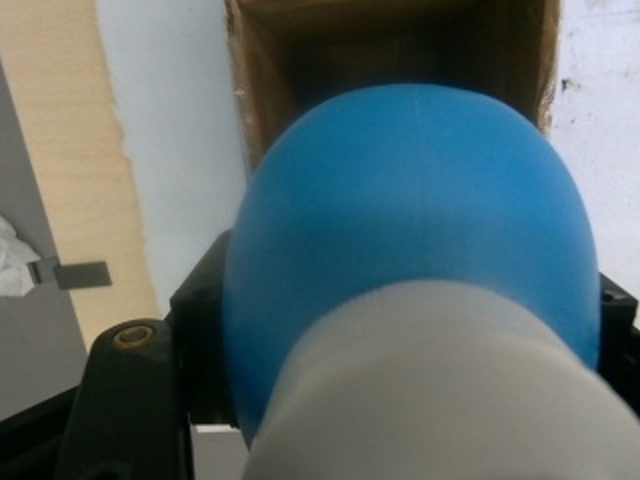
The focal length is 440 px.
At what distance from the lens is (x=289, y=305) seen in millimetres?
77

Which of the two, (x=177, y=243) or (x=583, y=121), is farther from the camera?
(x=177, y=243)

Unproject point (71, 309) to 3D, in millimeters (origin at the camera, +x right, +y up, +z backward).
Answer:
(-615, -171, -1097)

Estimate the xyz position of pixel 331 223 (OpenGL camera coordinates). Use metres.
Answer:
(0.002, 0.003, -0.077)

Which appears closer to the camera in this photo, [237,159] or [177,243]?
[237,159]

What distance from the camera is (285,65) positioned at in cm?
22.5

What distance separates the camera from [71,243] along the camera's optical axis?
1.157ft

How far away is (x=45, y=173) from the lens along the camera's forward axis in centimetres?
33.7

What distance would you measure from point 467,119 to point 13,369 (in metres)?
1.416

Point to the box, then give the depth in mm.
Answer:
[397,45], 275 mm

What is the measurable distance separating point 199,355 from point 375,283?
4.3cm

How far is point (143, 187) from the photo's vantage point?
32.5 cm

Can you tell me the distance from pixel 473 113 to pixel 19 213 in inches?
47.12

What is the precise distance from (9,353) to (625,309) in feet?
4.599

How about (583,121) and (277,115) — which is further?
(583,121)

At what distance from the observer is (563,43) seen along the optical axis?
27.2 centimetres

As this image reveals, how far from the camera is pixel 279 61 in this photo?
0.206m

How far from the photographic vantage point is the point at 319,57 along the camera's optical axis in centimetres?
28.2
